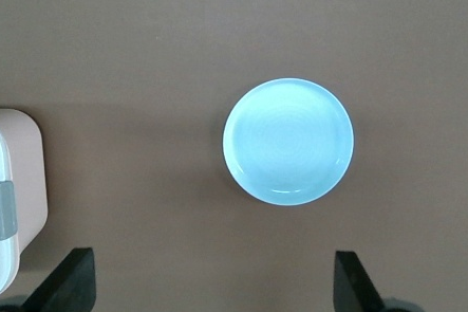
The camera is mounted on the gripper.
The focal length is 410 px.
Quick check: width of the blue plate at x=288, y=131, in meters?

My estimate is 0.183 meters.

